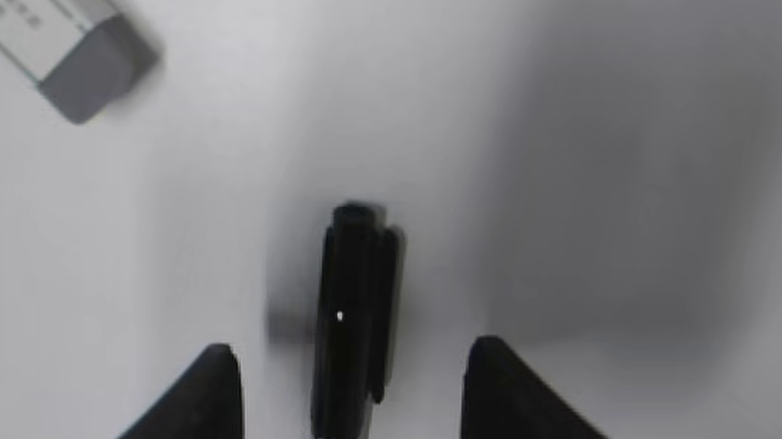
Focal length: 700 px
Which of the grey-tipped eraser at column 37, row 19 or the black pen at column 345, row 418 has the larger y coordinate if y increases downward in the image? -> the black pen
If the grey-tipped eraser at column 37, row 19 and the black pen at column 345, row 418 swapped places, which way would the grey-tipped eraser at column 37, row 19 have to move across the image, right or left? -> right
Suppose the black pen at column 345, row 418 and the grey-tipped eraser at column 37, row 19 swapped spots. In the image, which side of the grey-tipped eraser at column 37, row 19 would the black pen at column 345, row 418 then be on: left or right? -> left
